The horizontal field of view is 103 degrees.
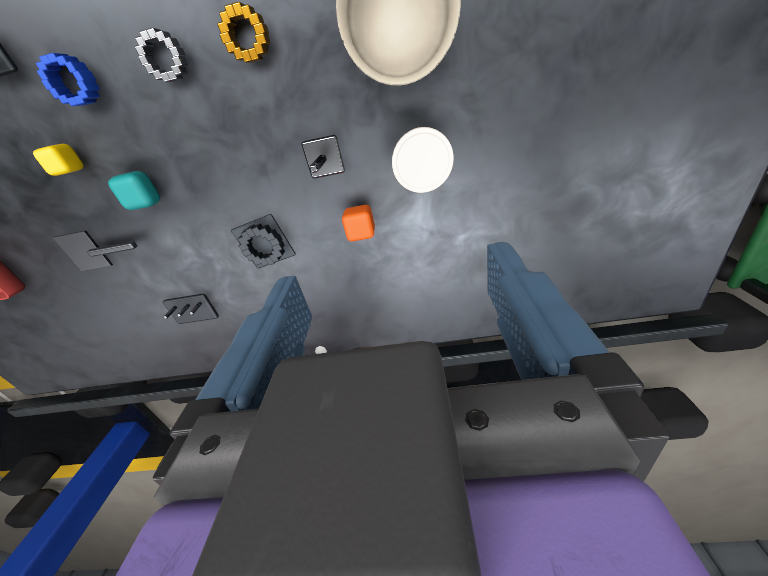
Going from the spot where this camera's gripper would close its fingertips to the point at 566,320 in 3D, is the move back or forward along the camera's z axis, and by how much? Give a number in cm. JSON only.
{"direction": "back", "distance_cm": 6.4}

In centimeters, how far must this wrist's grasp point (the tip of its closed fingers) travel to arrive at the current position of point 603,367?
9.8

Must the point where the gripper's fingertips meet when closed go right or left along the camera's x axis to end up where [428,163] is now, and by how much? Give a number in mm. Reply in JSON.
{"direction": "right", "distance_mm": 54}

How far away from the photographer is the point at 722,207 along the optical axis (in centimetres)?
47.9

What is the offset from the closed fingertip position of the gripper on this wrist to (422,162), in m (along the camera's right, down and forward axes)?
(0.046, -0.163, 0.245)

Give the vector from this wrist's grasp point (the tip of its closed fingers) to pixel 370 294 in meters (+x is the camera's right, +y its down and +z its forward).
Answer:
(-0.030, 0.015, 0.425)

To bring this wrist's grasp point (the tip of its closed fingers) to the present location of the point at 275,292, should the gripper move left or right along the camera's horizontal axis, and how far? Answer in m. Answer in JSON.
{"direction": "left", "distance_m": 0.055}

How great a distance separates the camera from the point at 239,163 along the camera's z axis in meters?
0.454

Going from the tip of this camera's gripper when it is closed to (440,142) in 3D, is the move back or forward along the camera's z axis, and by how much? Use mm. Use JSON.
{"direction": "forward", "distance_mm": 232}

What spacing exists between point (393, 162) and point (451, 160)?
0.248ft

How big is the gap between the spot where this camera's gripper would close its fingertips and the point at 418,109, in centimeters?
35.0

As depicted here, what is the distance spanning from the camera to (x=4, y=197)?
1.604ft

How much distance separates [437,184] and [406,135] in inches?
2.95

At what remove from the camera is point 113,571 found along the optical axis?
14.316ft

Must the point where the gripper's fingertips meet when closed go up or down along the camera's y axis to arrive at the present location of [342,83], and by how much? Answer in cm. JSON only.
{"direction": "up", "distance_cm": 26.2}

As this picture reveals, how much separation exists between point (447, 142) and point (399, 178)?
0.244ft

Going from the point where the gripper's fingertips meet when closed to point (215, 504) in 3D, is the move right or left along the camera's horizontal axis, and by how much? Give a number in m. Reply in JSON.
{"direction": "left", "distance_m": 0.037}

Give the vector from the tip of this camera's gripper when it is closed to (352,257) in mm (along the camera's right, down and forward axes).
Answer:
(-60, -51, 381)

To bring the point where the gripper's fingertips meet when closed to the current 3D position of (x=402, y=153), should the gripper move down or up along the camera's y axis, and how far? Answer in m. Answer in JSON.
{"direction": "up", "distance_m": 0.172}

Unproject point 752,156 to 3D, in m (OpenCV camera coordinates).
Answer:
(0.525, -0.187, 0.437)
